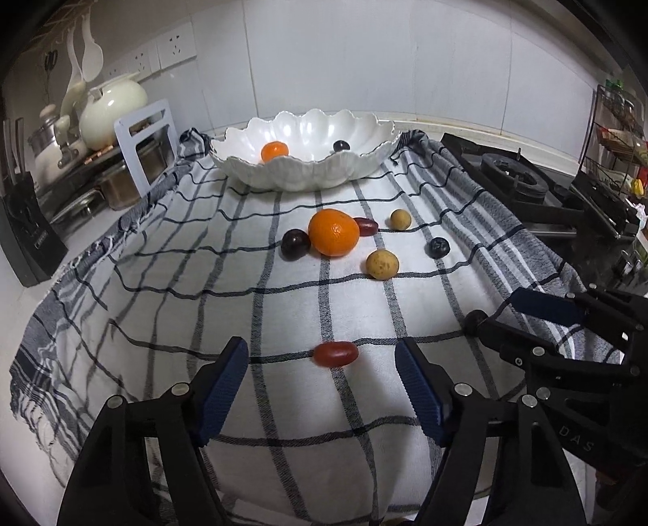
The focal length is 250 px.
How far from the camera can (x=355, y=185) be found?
32.0 cm

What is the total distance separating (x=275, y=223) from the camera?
0.894 feet

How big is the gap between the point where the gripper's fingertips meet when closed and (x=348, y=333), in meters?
0.051

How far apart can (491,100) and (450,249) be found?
0.500 m

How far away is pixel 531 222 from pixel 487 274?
12.5 cm

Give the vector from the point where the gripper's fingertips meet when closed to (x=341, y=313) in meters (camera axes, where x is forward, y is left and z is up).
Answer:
(0.058, -0.015, 0.005)

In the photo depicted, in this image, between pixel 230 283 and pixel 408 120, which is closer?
pixel 230 283

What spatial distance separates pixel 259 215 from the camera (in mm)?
284

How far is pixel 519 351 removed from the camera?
0.310ft

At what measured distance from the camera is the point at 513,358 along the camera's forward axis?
3.86 inches

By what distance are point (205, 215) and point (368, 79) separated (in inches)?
16.05

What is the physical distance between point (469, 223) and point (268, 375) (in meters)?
0.256

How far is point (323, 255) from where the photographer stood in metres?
0.232

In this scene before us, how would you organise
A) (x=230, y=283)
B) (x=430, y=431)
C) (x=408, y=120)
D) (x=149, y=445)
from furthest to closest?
(x=408, y=120), (x=230, y=283), (x=149, y=445), (x=430, y=431)

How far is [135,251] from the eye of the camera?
0.256m

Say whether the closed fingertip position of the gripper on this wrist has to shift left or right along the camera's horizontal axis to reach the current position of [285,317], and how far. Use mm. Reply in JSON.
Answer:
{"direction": "left", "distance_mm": 27}

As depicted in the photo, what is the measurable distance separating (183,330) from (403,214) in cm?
23.5

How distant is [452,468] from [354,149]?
440mm

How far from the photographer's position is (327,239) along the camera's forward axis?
209mm

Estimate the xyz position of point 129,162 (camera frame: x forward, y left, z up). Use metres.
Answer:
(0.277, 0.305, 0.179)

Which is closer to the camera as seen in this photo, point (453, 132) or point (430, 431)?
point (430, 431)

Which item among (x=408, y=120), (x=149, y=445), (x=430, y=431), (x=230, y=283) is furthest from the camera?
(x=408, y=120)

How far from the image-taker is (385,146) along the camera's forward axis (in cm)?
25.7

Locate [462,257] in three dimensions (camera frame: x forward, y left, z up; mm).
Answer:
(219, -140, 17)

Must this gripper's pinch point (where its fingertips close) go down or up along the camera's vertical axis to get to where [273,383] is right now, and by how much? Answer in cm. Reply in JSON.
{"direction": "down", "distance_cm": 3.8}

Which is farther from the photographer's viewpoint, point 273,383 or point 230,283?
point 230,283

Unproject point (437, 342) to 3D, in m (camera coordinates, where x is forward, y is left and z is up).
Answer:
(0.165, -0.086, -0.050)
